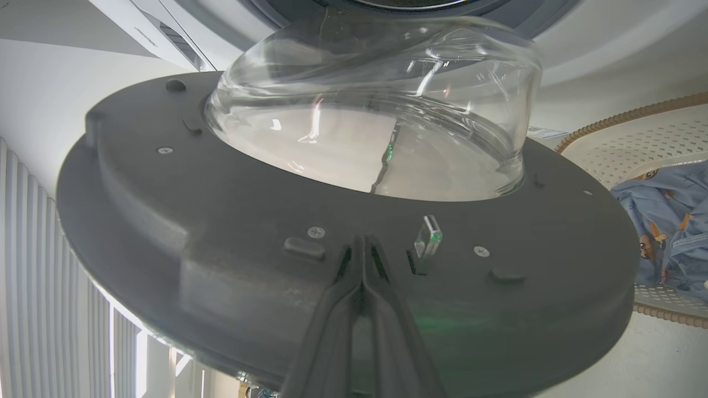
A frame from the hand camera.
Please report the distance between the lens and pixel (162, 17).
37.8 centimeters
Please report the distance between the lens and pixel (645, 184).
39.1 centimeters
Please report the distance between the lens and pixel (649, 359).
37.5 centimeters
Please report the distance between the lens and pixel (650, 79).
31.9 centimeters
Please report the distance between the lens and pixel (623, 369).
39.8 centimeters
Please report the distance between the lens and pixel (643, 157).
38.9 centimeters
